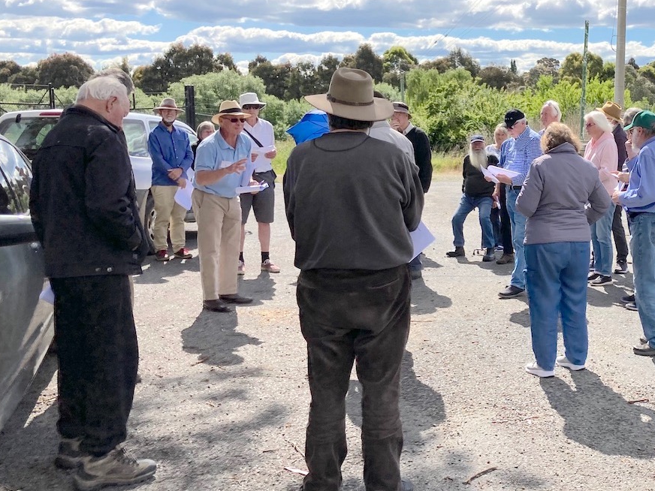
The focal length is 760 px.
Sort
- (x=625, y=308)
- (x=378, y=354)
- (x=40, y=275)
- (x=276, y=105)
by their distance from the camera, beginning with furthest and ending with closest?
(x=276, y=105) > (x=625, y=308) > (x=40, y=275) > (x=378, y=354)

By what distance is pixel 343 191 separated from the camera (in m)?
3.45

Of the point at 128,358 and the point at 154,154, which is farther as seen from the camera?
the point at 154,154

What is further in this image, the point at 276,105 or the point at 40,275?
the point at 276,105

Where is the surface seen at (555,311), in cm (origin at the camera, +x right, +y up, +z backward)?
(165, -48, -552)

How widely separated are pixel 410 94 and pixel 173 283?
5976 centimetres

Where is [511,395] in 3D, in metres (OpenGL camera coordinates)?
(1.26, -1.02, -5.20)

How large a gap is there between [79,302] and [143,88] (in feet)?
247

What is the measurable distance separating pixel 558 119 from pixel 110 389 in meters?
5.07

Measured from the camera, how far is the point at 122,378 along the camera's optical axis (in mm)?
3976

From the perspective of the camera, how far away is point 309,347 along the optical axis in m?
3.68

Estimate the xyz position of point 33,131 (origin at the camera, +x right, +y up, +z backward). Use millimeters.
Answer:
(-3953, 1530, -10213)

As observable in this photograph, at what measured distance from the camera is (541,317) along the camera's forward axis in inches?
216

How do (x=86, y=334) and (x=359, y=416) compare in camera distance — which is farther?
(x=359, y=416)

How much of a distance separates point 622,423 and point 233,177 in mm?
4258

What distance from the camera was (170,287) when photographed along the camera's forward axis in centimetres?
876

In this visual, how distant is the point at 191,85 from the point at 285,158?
792cm

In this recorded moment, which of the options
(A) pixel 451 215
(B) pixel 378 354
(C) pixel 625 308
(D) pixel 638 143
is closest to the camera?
(B) pixel 378 354

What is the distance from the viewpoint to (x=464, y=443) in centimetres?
441

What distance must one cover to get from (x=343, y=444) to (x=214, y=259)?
397 centimetres

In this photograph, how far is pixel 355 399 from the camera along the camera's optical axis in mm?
5158

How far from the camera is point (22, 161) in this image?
547cm

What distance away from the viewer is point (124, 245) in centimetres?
392
